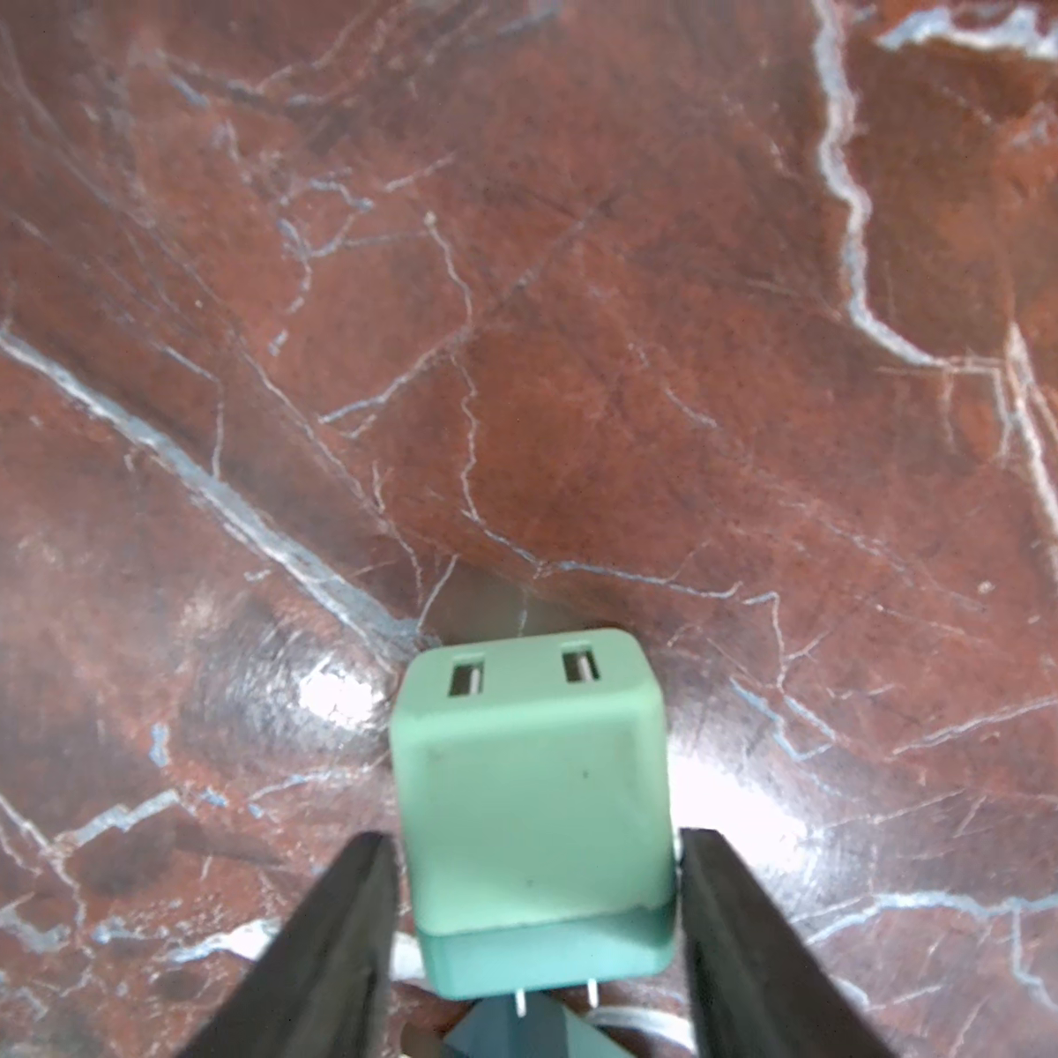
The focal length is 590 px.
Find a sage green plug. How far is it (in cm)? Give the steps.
Pixel: (530, 733)
Edges: (403, 829), (667, 796)
Size in pixels = √((667 - 403)² + (829 - 796)²) = 266 px
Physical size ≈ 3.8 cm
Distance from the camera = focal length · physical size / size in pixels = 590 · 3.8 / 266 = 8.4 cm
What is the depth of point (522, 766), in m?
0.083
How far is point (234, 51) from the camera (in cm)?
8.3
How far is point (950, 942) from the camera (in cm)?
12.8
